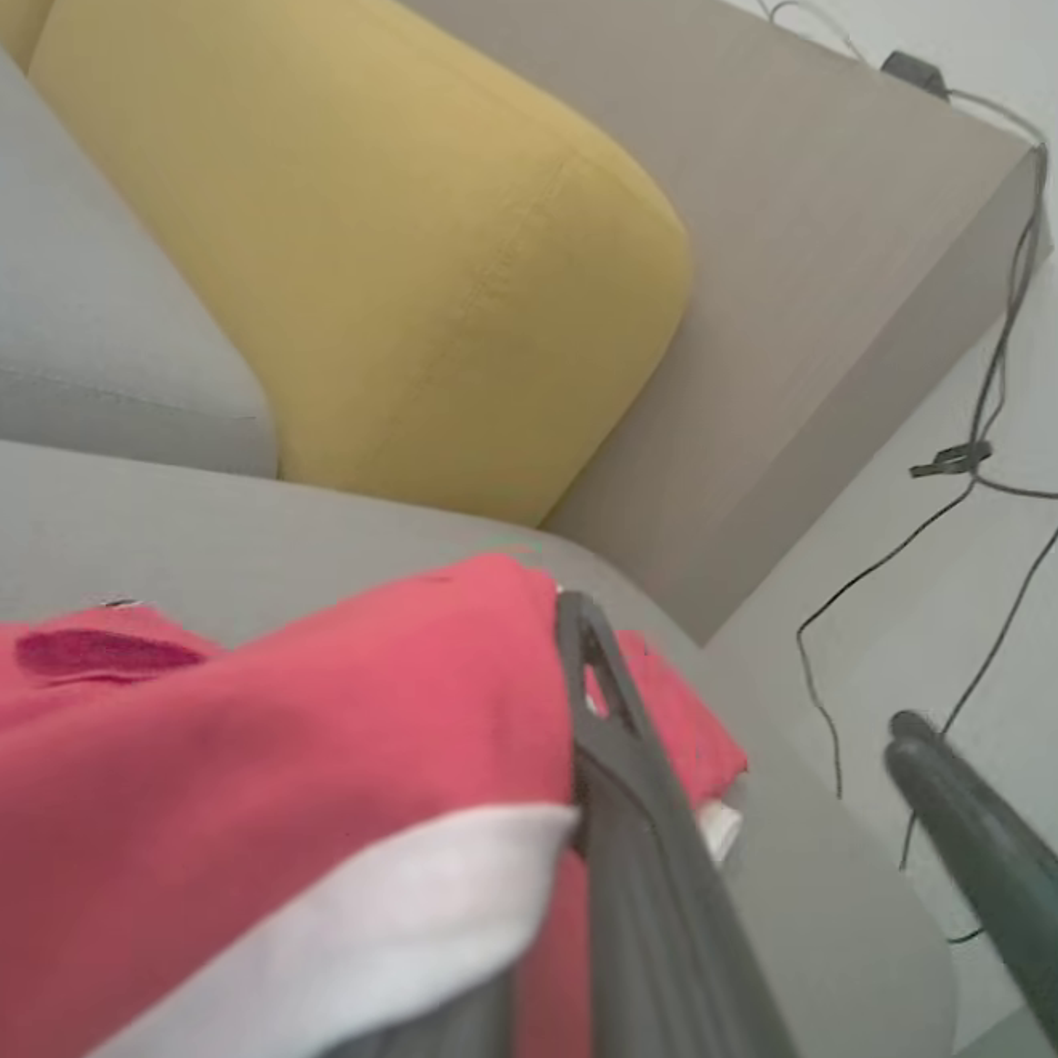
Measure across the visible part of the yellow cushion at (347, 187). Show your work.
Physical size ≈ 36.6 cm
Edges: (245, 355), (443, 32)
Size in the image = √((443 − 245)² + (355 − 32)²) = 379 px
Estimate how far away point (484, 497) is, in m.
0.793
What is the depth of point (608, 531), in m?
0.874
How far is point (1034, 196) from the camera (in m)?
0.725
